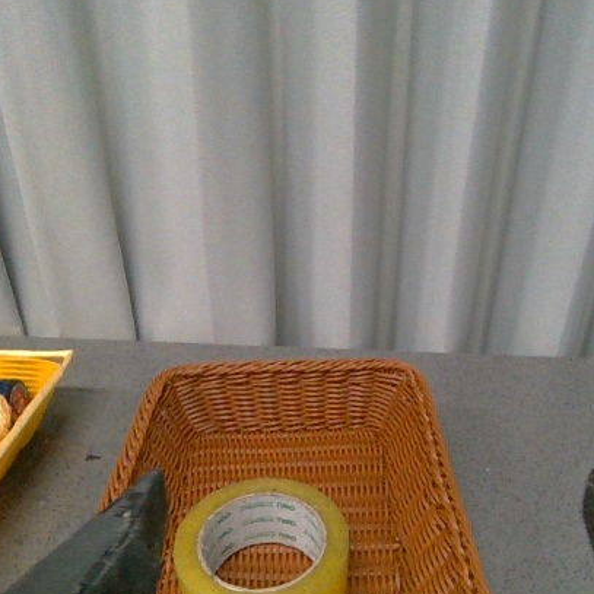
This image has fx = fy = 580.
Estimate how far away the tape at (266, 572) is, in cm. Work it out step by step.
Real span: about 10.1 cm
Endpoints: (175, 572), (346, 572)
Span in the image = 346 - 175 = 171 px
Depth = focal length * real span / span in the image = 580 * 10.1 / 171 = 34.3 cm
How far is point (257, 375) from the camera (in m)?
0.53
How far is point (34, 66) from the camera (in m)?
0.54
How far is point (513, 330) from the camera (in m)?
0.70
